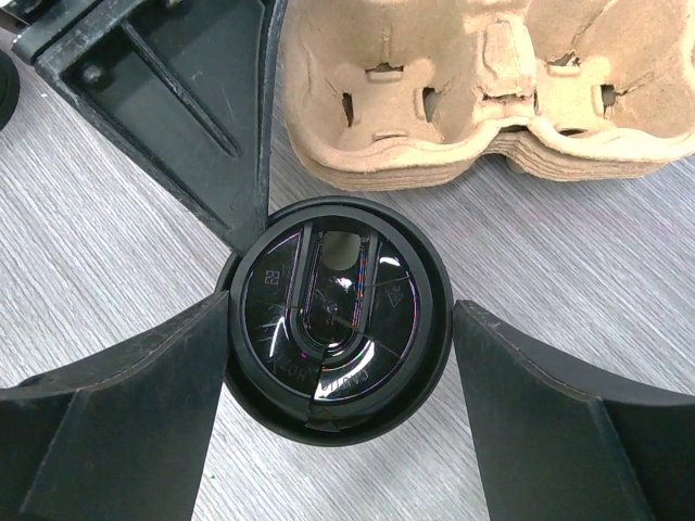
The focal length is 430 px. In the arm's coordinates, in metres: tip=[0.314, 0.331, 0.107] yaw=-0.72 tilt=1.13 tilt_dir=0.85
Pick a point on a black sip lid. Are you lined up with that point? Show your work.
Black sip lid: pixel (341, 292)
Going straight down, the gripper lands at: (341, 311)
Offset right in the picture ≈ 0.000 m
Offset up in the picture ≈ 0.005 m
Picture right, in the arm's axes = (cos(yaw), sin(yaw)) = (cos(-0.72), sin(-0.72)) = (0.752, -0.659)
Picture up, in the arm's axes = (-sin(yaw), cos(yaw)) = (0.659, 0.752)
Move = offset right * picture right + offset up * picture up = 0.000 * (0.752, -0.659) + 0.005 * (0.659, 0.752) = (0.003, 0.004) m
Goal = tip + move = (0.314, 0.331) + (0.003, 0.004) = (0.317, 0.335) m
Length of the move = sqrt(0.003^2 + 0.004^2) = 0.005 m
Lined up (within 0.02 m)? 0.005 < 0.02, so yes
